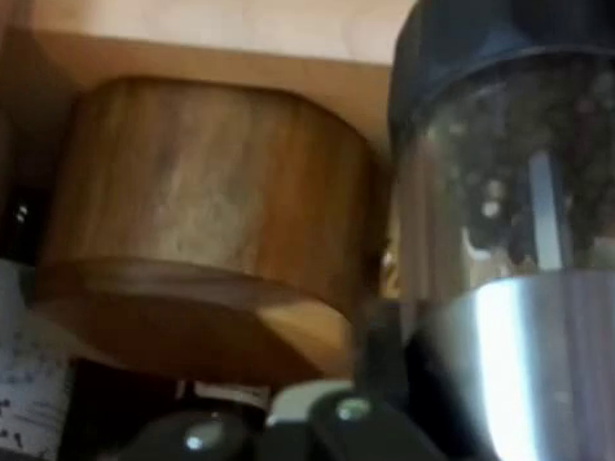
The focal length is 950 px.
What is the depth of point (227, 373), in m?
0.30
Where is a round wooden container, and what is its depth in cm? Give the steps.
Position in the image: (206, 272)
Endpoints: (54, 207), (372, 257)
Span in the image = sqrt((372 - 54)^2 + (257 - 207)^2) = 322 px
Physical span: about 8.7 cm
Distance = focal length * physical span / span in the image = 950 * 8.7 / 322 = 25.7 cm
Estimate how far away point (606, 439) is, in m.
0.12
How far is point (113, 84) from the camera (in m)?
0.26
